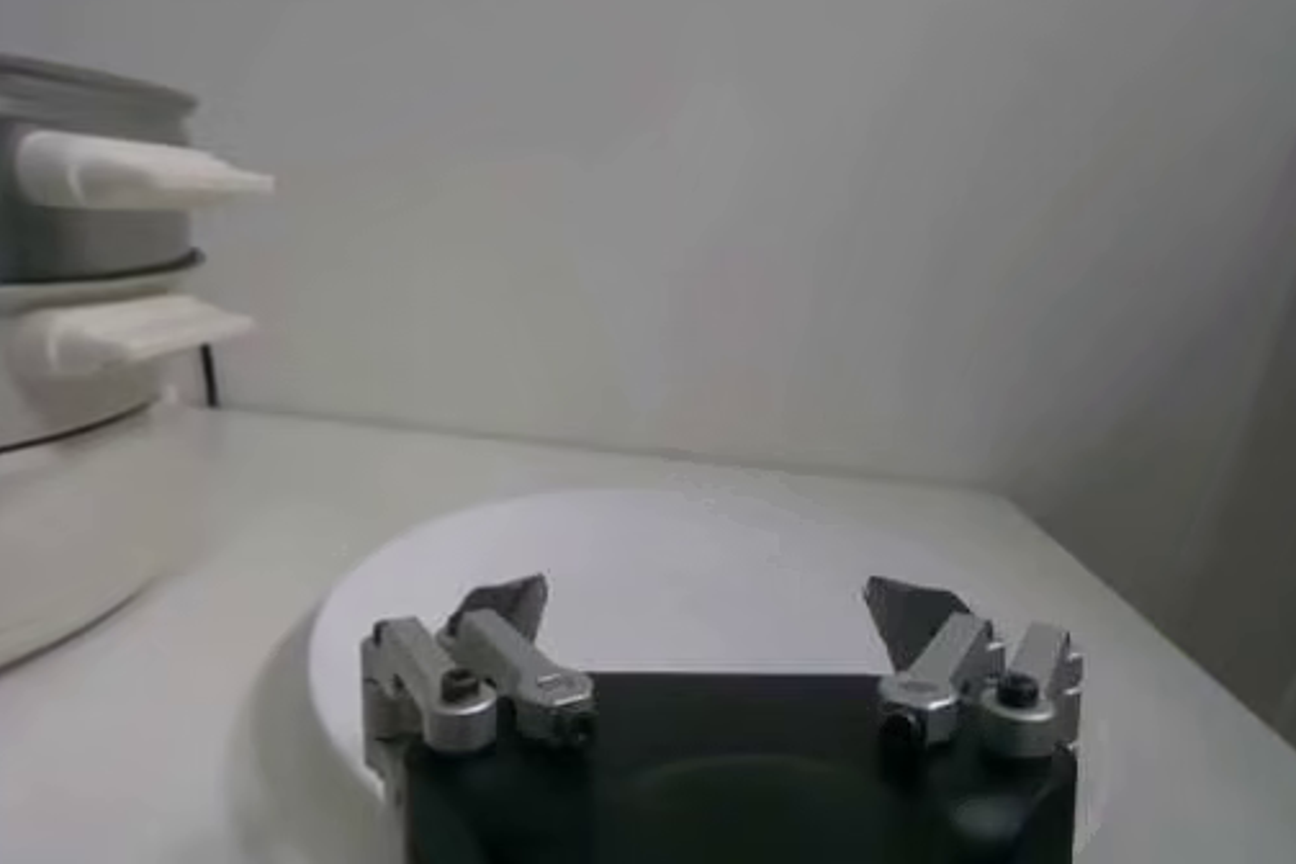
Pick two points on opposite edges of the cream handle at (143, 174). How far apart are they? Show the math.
Physical span ~ 2.4 cm
Edge pixels: (141, 209), (145, 143)
Span in the image = sqrt((145 - 141)**2 + (209 - 143)**2) = 66 px
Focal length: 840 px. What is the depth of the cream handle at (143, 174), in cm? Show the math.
Depth = focal length * physical span / span in the image = 840 * 2.4 / 66 = 30.5 cm
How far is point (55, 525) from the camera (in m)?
0.313
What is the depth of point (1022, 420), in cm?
66.4
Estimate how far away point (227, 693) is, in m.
0.318
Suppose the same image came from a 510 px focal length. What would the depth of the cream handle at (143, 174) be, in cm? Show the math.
Depth = focal length * physical span / span in the image = 510 * 2.4 / 66 = 18.5 cm
